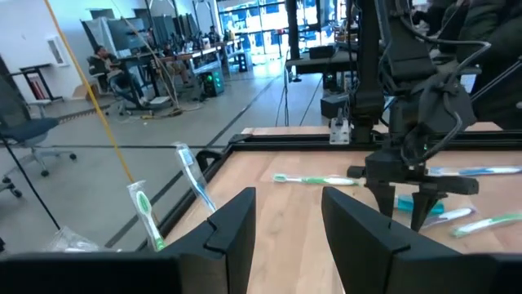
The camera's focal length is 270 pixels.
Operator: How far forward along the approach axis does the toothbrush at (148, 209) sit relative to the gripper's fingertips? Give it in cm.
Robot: 19.9
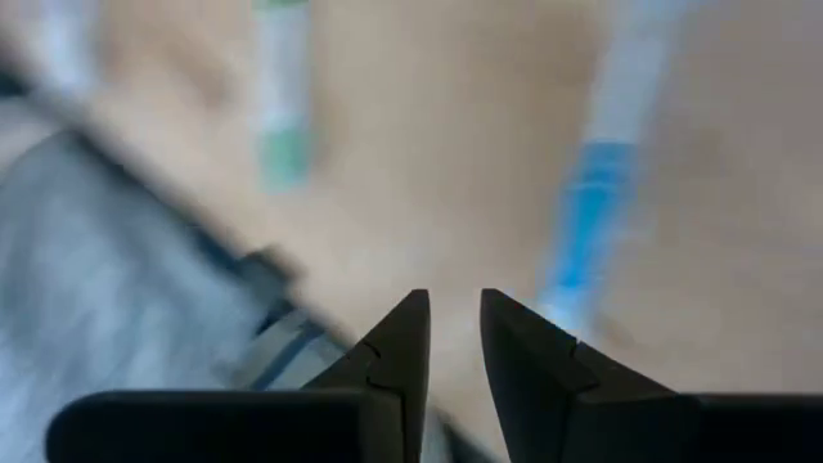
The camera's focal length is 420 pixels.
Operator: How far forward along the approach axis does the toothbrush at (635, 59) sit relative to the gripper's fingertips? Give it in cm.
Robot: 1.3
